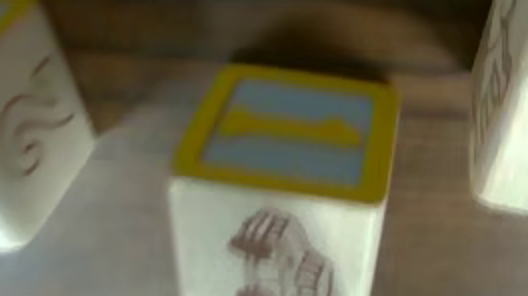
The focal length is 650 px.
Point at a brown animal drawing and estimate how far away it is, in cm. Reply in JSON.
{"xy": [287, 289], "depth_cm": 9.4}
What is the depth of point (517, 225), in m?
0.122
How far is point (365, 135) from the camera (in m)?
0.094
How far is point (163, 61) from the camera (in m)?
0.111
